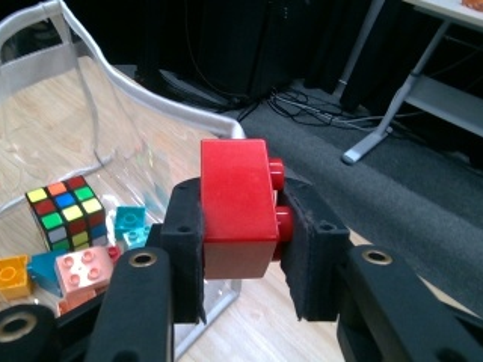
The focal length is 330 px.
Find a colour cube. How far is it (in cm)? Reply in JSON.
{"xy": [68, 211], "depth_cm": 30.2}
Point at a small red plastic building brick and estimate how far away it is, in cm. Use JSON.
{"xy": [242, 177], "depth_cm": 9.4}
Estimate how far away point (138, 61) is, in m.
1.642
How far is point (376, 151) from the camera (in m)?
1.733
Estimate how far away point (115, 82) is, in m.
0.211
